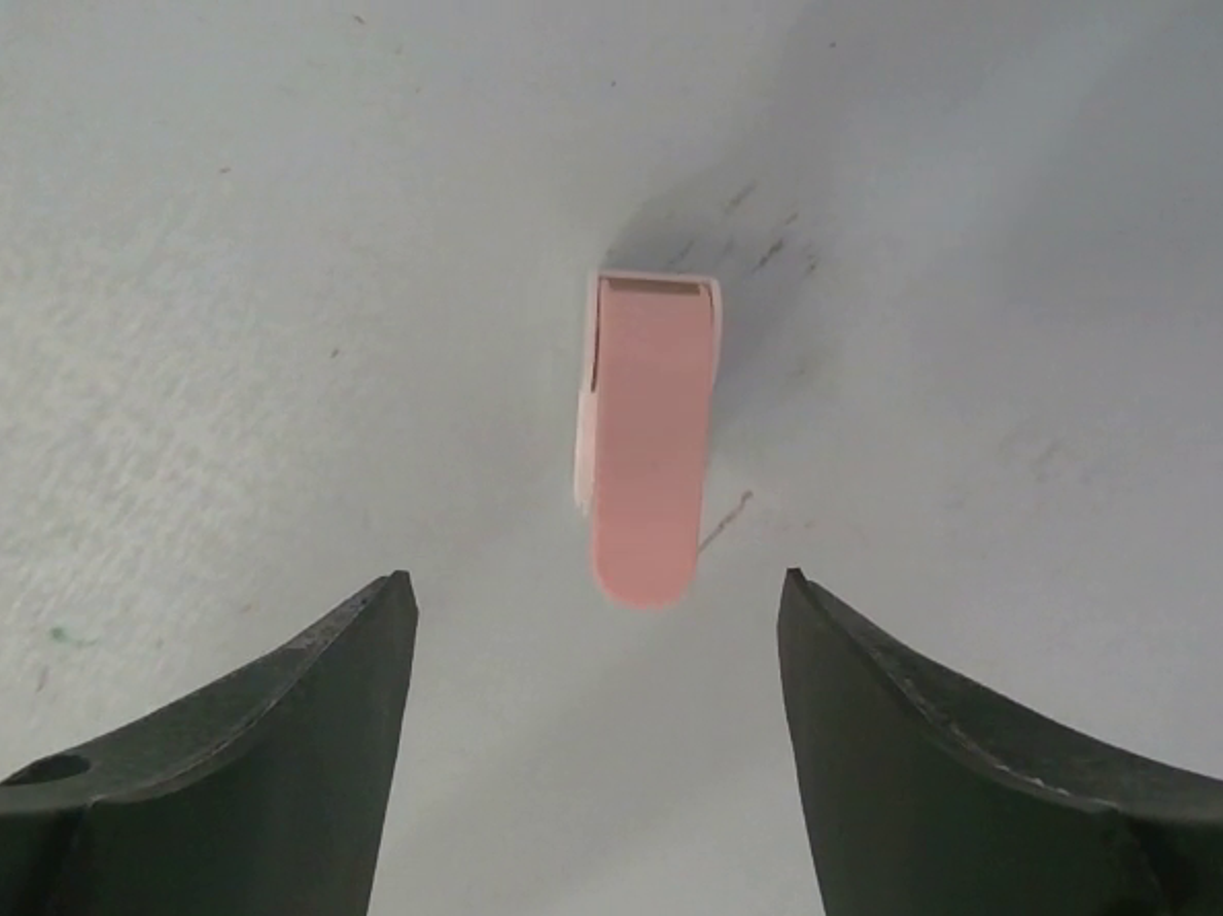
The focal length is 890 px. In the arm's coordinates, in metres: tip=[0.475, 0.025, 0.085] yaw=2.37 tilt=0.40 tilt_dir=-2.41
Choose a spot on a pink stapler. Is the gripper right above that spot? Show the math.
Pink stapler: pixel (649, 309)
Spot straight below the gripper: (591, 503)
Offset right in the picture ≈ 0.012 m
Offset up in the picture ≈ 0.034 m
Picture right, in the arm's axes = (cos(yaw), sin(yaw)) = (cos(2.37), sin(2.37)) = (-0.717, 0.697)
Picture up, in the arm's axes = (-sin(yaw), cos(yaw)) = (-0.697, -0.717)
Move = offset right × picture right + offset up × picture up = 0.012 × (-0.717, 0.697) + 0.034 × (-0.697, -0.717) = (-0.032, -0.016) m
New position = tip + move = (0.475, 0.025) + (-0.032, -0.016) = (0.443, 0.009) m
Distance to move = √((-0.032)² + (-0.016)²) = 0.036 m
Lined up (within 0.02 m)? 0.036 ≥ 0.02, so no
